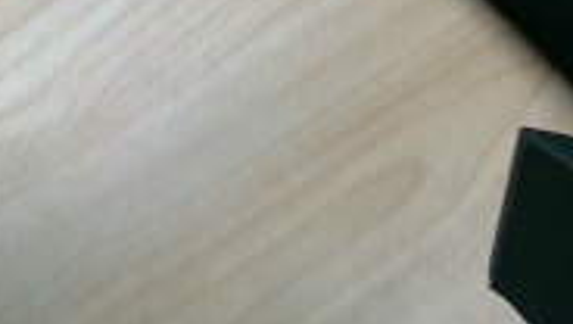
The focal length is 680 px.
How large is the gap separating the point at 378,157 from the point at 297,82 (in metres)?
0.027

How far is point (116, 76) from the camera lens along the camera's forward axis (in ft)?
0.530

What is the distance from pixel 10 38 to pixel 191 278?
7.6 cm

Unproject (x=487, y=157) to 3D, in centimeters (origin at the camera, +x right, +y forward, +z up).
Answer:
(4.6, 17.3, 0.1)

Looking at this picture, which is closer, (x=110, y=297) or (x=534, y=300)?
(x=534, y=300)

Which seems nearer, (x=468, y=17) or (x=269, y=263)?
(x=269, y=263)

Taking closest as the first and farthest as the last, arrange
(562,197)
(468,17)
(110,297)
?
(562,197), (110,297), (468,17)

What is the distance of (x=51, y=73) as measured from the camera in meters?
0.158

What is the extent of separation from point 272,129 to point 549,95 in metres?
0.071

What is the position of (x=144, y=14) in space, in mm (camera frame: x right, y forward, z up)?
(-37, 171, 38)

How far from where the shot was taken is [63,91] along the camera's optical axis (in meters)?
0.157

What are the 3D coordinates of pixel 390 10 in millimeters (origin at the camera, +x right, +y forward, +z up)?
(26, 187, 40)

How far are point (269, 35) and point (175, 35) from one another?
0.079ft

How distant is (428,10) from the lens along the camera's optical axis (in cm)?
19.0

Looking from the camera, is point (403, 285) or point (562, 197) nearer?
point (562, 197)

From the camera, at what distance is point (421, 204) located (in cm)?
16.3

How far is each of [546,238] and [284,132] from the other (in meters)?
0.079

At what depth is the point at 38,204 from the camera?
5.63 inches

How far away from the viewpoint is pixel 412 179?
16.6cm

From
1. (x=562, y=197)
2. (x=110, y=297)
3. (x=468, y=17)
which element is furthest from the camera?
(x=468, y=17)

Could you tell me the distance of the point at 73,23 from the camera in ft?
0.544

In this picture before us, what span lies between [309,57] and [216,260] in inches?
2.34

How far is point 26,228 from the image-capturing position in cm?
14.0
